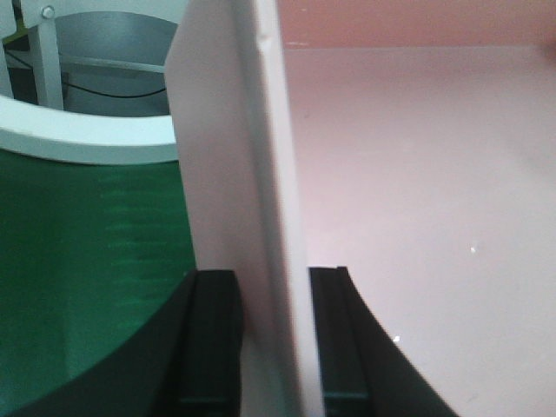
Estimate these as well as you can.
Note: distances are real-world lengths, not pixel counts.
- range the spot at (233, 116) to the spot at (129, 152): 36.0 centimetres
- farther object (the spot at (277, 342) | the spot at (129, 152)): The spot at (129, 152)
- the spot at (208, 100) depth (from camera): 12.6 centimetres
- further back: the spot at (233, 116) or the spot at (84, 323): The spot at (84, 323)
